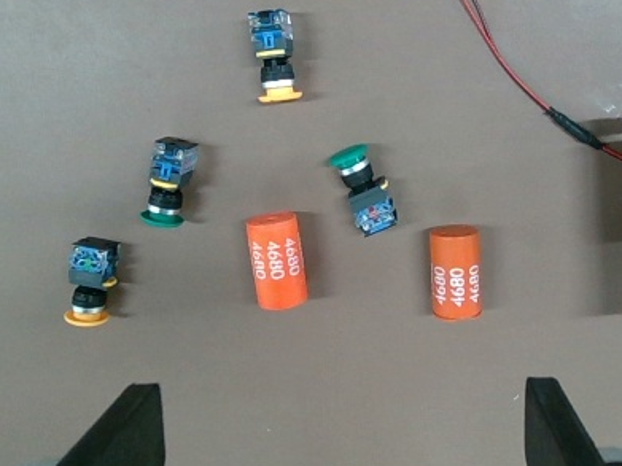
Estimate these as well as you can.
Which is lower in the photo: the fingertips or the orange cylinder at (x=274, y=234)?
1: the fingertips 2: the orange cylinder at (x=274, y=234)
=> 1
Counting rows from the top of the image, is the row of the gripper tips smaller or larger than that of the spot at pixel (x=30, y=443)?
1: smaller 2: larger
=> 1
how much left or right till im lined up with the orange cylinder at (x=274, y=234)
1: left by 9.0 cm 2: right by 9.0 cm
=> 1
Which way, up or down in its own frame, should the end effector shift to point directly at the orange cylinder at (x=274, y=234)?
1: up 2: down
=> 2
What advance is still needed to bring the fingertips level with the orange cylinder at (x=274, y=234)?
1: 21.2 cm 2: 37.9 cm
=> 2
